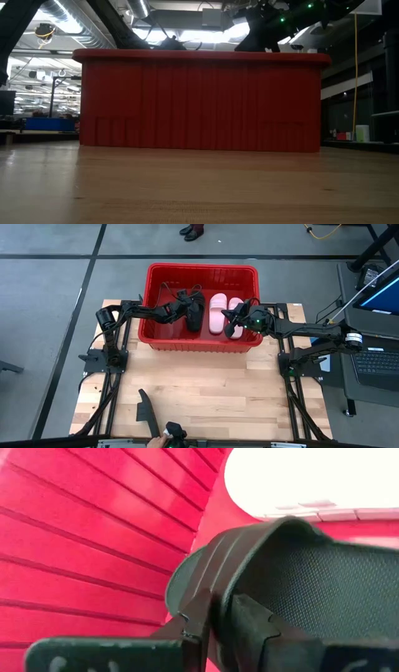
- What is the remaining forward travel for the fingers to reach the black slide at <293, 573>? Answer in mm.
- ~31 millimetres.
- Align with the black slide at <293, 573>: left or right?
- Right.
